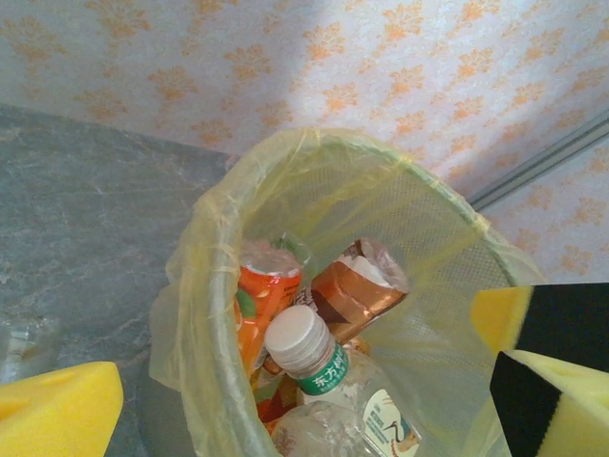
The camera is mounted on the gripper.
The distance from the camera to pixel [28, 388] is 7.5 centimeters.
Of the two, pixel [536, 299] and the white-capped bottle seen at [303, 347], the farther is the white-capped bottle seen at [303, 347].
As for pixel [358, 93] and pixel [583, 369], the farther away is pixel [358, 93].
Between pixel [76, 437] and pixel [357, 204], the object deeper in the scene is pixel [357, 204].
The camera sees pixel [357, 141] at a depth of 26.7 centimeters.
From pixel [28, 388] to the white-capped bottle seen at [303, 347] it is 17.2 centimeters.
